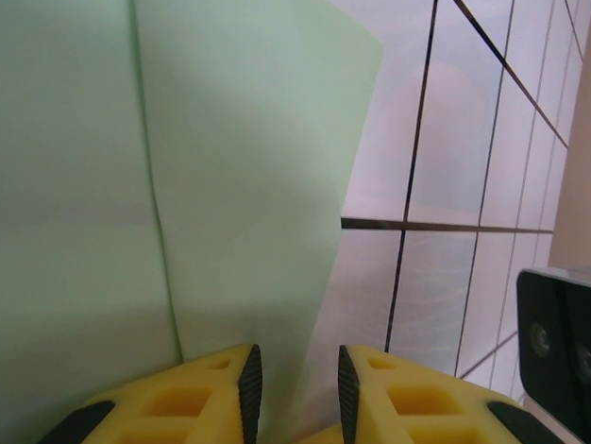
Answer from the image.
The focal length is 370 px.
Q: camera distance: the dark housing located at (560,327) less than point (222,116)? Yes or no?
A: No.
Q: closer one? point (444,83) / the paper located at (229,166)
Reply in plain English.
A: Closer: the paper located at (229,166)
Q: Point (530,144) — depth? Reply in plain English.
A: 29.7cm, roughly.
